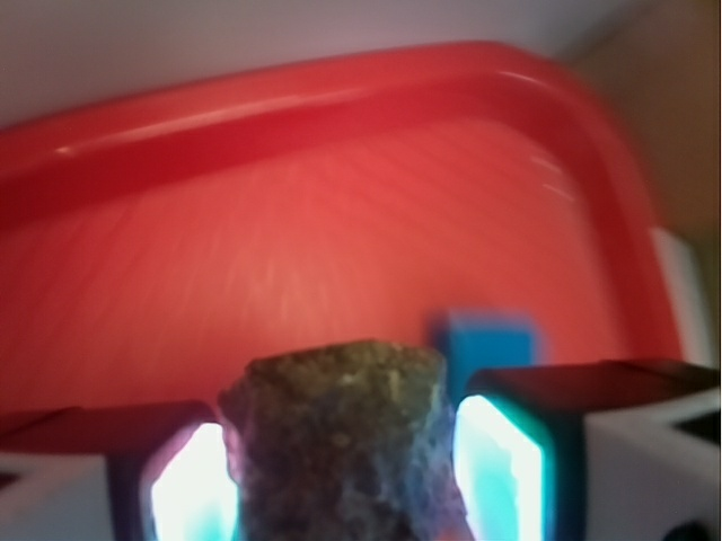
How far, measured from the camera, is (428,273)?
0.131m

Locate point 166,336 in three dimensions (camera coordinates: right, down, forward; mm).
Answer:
(-54, 18, 112)

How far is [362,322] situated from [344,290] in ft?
0.041

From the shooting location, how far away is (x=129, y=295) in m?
0.111

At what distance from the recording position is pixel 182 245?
0.378 ft

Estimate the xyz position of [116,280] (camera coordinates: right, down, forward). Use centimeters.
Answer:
(-6.9, 0.1, 11.0)

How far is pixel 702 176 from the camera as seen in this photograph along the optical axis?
0.115 meters

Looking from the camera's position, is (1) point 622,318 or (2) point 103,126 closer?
(2) point 103,126

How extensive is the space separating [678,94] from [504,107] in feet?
0.192

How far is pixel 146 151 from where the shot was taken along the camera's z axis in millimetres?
106

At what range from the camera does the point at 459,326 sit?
4.67 inches

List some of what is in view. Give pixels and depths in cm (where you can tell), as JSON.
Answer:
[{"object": "rock", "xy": [340, 441]}, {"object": "red tray", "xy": [283, 237], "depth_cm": 12.3}]

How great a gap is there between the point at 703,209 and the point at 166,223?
0.600 feet

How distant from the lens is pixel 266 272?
0.395 feet

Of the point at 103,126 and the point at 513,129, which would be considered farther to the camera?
the point at 513,129

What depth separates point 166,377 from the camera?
4.36 inches

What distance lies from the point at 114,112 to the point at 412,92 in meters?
0.092
